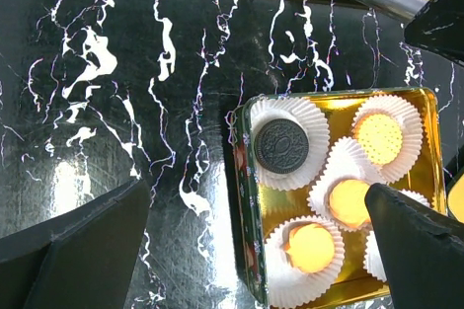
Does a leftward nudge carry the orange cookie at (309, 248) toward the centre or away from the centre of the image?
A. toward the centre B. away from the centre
A
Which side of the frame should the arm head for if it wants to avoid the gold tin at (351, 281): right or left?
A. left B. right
A
